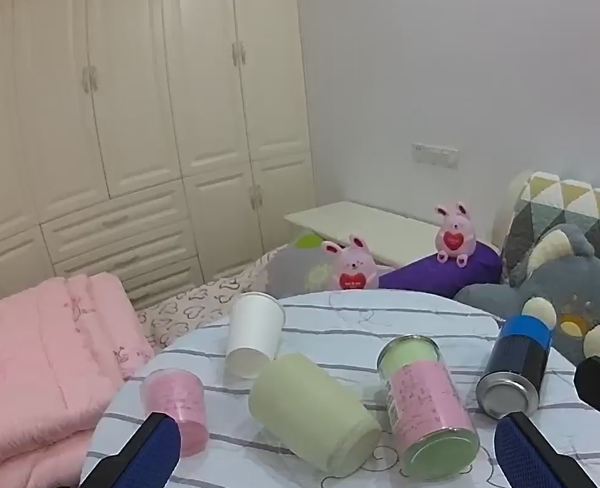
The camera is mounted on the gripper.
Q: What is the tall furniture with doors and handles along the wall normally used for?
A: Storing clothes and belongings
Q: What's the range from the camera to the pink-and-green cup at (427, 409)?
A: About 26.1cm.
Q: Tell me the distance from the camera to the grey plush toy at (584, 295).
A: About 68.0cm.
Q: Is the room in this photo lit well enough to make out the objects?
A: Yes, the room is lit well enough to see the objects clearly, though the picture is a little soft.
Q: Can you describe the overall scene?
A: A round-edged table with a striped cover stands in a bedroom, holding several cups and cylindrical containers. Behind it are pale wardrobes, pink bedding, pink rabbit figures and a grey plush toy. Dark gripper fingers show at the bottom of the view.
